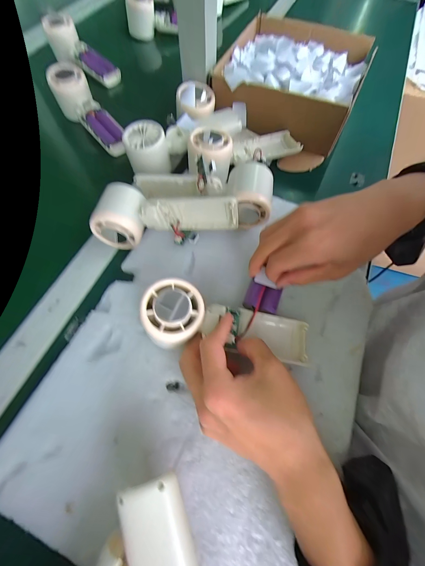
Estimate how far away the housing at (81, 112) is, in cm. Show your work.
Opposite edges: (53, 63), (118, 156)
Real size ≈ 18.3 cm
Size in the image = sqrt((118 - 53)^2 + (156 - 63)^2) = 113 px
Focal length ≈ 240 px
Distance = focal length * real size / size in the image = 240 * 18.3 / 113 = 38.9 cm
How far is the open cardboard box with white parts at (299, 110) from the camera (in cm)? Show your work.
Opposite edges: (331, 27), (281, 170)
Real size ≈ 24.6 cm
Size in the image = sqrt((331 - 281)^2 + (170 - 27)^2) = 151 px
Distance = focal length * real size / size in the image = 240 * 24.6 / 151 = 39.1 cm
